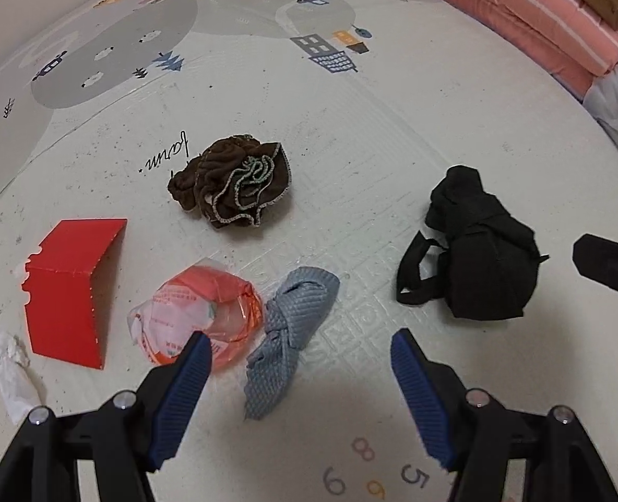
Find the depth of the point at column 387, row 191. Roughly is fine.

About 285 mm

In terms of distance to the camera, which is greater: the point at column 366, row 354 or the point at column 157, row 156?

The point at column 157, row 156

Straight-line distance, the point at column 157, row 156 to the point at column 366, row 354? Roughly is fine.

About 279 mm

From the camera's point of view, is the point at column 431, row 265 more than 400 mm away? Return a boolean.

False

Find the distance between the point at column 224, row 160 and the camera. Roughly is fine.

About 232 mm

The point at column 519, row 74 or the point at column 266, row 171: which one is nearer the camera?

The point at column 266, row 171

